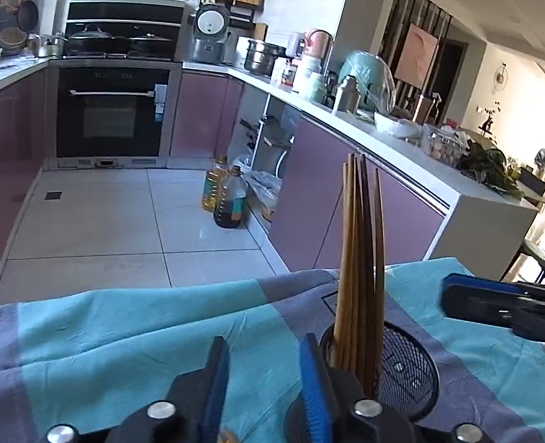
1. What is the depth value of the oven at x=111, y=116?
200.4 centimetres
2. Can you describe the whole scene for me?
This is a kitchen seen from over a table covered with a blue and purplish cloth, where a black mesh holder and some long wooden sticks are in view. Behind it are purple cabinets, a built-in oven, a pale tiled floor and a light countertop crowded with kitchen items. Dark gripper parts show at the bottom and right edges.
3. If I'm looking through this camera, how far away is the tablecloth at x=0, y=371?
18.5 centimetres
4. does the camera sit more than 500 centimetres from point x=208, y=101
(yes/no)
no
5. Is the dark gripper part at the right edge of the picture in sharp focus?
No, the dark part at the right edge looks blurry.
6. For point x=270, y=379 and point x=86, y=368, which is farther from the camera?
point x=270, y=379
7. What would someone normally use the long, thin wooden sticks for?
They look like chopsticks, which are normally used for picking up and eating food.
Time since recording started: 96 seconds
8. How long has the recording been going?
The recording has been going for 96 seconds.
